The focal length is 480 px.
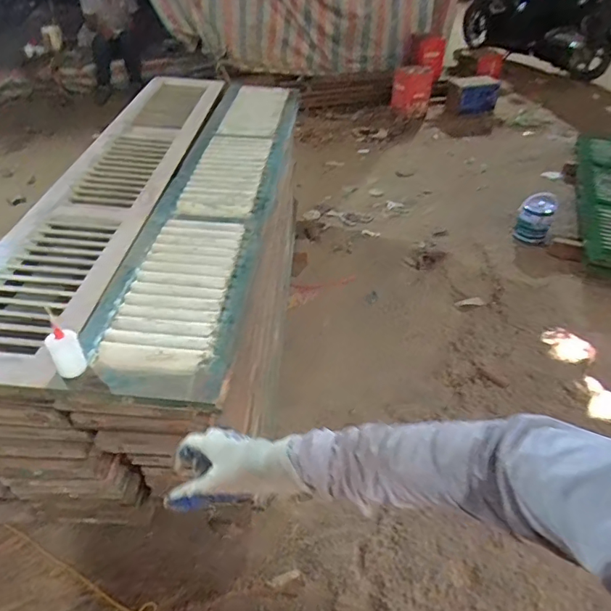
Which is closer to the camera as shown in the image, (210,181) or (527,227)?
(210,181)

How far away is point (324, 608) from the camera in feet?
4.365

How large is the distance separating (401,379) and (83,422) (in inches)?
54.19

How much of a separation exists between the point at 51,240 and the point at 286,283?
116.0 cm

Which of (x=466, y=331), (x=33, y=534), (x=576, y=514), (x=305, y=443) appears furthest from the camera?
(x=466, y=331)

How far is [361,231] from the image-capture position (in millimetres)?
2843

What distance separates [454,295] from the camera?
92.15 inches

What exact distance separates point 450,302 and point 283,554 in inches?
53.43

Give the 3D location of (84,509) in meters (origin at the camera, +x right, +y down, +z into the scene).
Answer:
(-0.624, 0.575, 1.367)

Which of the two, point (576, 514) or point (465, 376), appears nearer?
point (576, 514)

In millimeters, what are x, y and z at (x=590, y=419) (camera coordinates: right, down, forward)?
(1049, 421, 1784)

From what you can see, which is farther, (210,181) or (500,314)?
(500,314)

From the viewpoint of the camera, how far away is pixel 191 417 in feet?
3.158

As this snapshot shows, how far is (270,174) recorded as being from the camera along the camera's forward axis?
164.4 cm

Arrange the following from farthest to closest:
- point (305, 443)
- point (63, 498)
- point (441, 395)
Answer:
point (441, 395) → point (63, 498) → point (305, 443)

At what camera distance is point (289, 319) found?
2.051 m

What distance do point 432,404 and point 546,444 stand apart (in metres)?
1.553

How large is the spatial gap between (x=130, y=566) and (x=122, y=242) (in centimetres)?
95.0

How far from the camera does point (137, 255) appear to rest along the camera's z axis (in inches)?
49.74

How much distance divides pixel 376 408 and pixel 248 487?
1438mm

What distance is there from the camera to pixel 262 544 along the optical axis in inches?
57.41

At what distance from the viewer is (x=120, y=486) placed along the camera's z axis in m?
1.296

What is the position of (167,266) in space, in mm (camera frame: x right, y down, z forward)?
(-347, -98, 1223)
